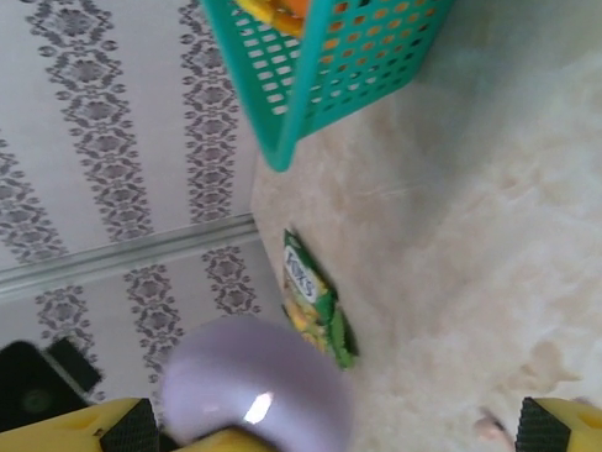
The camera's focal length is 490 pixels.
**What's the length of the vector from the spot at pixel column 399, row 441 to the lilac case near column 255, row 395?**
The distance is about 45.2 centimeters.

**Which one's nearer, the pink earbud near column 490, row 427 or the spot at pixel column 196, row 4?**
The pink earbud near column 490, row 427 sits closer.

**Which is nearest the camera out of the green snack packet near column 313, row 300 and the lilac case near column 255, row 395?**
Going with the lilac case.

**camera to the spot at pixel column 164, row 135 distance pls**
Approximately 64.7 centimeters.

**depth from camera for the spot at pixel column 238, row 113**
65.5 centimeters, roughly.

